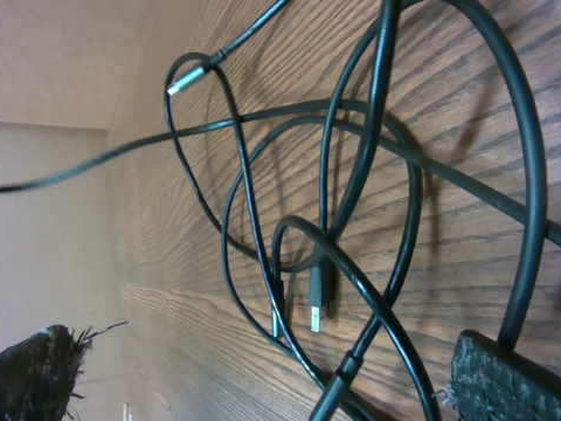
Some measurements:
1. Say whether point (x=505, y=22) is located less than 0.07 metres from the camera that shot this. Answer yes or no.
No.
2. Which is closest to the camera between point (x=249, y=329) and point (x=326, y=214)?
Point (x=326, y=214).
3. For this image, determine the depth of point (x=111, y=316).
0.941 metres.
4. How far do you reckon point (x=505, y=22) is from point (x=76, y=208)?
1.011 metres.
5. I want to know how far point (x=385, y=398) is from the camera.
0.165 metres.
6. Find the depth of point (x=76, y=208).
0.938 metres.
